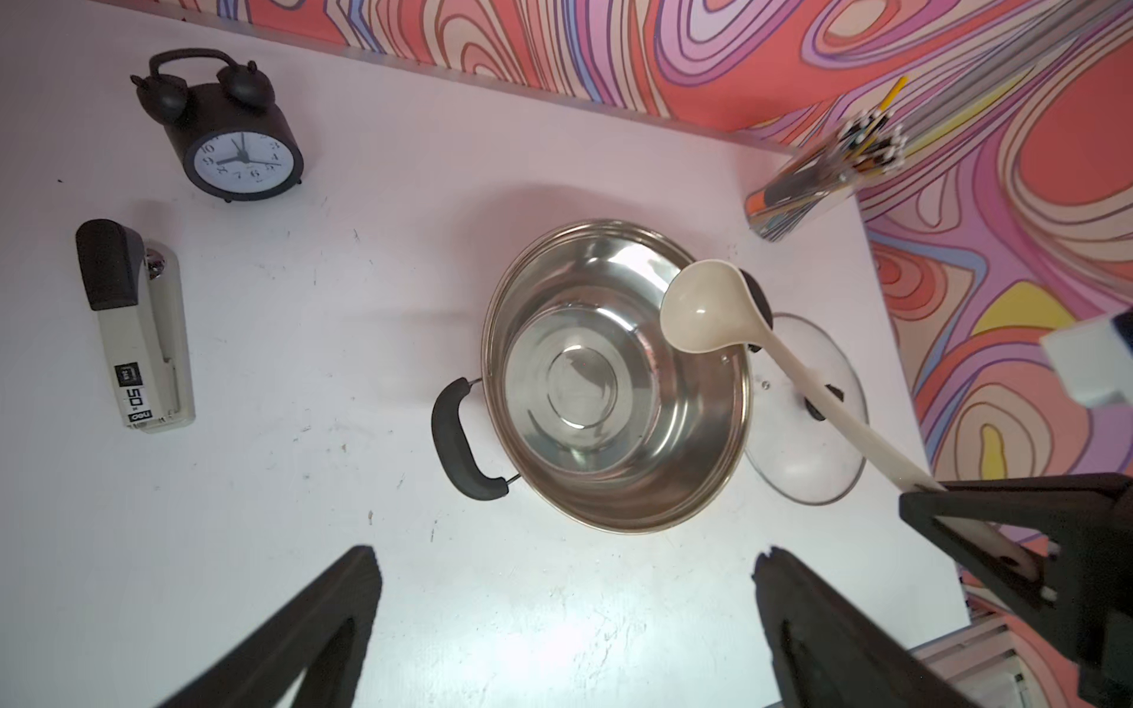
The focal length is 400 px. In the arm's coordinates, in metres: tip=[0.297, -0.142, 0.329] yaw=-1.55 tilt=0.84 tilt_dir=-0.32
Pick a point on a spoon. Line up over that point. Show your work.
Spoon: pixel (710, 315)
Going straight down, the gripper lands at: (456, 507)
Offset right in the picture ≈ 0.206 m
Offset up in the picture ≈ 0.157 m
Picture right, in the arm's axes = (cos(yaw), sin(yaw)) = (cos(-1.55), sin(-1.55)) = (0.021, -1.000)
Picture up, in the arm's axes = (-sin(yaw), cos(yaw)) = (1.000, 0.021)
Move = offset right × picture right + offset up × picture up = 0.206 × (0.021, -1.000) + 0.157 × (1.000, 0.021) = (0.161, -0.203) m
Target = tip + move = (0.297, -0.142) + (0.161, -0.203) = (0.458, -0.345) m
Distance to move = √(0.161² + (-0.203)²) = 0.259 m
Lined up already (within 0.02 m)? 0.259 ≥ 0.02, so no
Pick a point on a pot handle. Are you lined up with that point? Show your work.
Pot handle: pixel (481, 488)
Going straight down, the gripper lands at: (456, 507)
Offset right in the picture ≈ 0.005 m
Offset up in the picture ≈ 0.016 m
Picture right, in the arm's axes = (cos(yaw), sin(yaw)) = (cos(-1.55), sin(-1.55)) = (0.021, -1.000)
Picture up, in the arm's axes = (-sin(yaw), cos(yaw)) = (1.000, 0.021)
Move = offset right × picture right + offset up × picture up = 0.005 × (0.021, -1.000) + 0.016 × (1.000, 0.021) = (0.016, -0.005) m
Target = tip + move = (0.297, -0.142) + (0.016, -0.005) = (0.313, -0.147) m
Distance to move = √(0.016² + (-0.005)²) = 0.017 m
Lined up (within 0.02 m)? 0.017 < 0.02, so yes
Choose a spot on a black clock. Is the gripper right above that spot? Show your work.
Black clock: pixel (226, 124)
Going straight down, the gripper lands at: (456, 507)
Offset right in the picture ≈ -0.204 m
Offset up in the picture ≈ 0.273 m
Picture right, in the arm's axes = (cos(yaw), sin(yaw)) = (cos(-1.55), sin(-1.55)) = (0.021, -1.000)
Picture up, in the arm's axes = (-sin(yaw), cos(yaw)) = (1.000, 0.021)
Move = offset right × picture right + offset up × picture up = -0.204 × (0.021, -1.000) + 0.273 × (1.000, 0.021) = (0.269, 0.210) m
Target = tip + move = (0.297, -0.142) + (0.269, 0.210) = (0.566, 0.068) m
Distance to move = √(0.269² + 0.210²) = 0.341 m
Lined up (within 0.02 m)? 0.341 ≥ 0.02, so no
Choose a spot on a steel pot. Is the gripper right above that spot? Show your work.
Steel pot: pixel (619, 416)
Going straight down, the gripper lands at: (456, 507)
Offset right in the picture ≈ 0.175 m
Offset up in the picture ≈ 0.086 m
Picture right, in the arm's axes = (cos(yaw), sin(yaw)) = (cos(-1.55), sin(-1.55)) = (0.021, -1.000)
Picture up, in the arm's axes = (-sin(yaw), cos(yaw)) = (1.000, 0.021)
Move = offset right × picture right + offset up × picture up = 0.175 × (0.021, -1.000) + 0.086 × (1.000, 0.021) = (0.090, -0.173) m
Target = tip + move = (0.297, -0.142) + (0.090, -0.173) = (0.387, -0.315) m
Distance to move = √(0.090² + (-0.173)²) = 0.195 m
Lined up (within 0.02 m)? 0.195 ≥ 0.02, so no
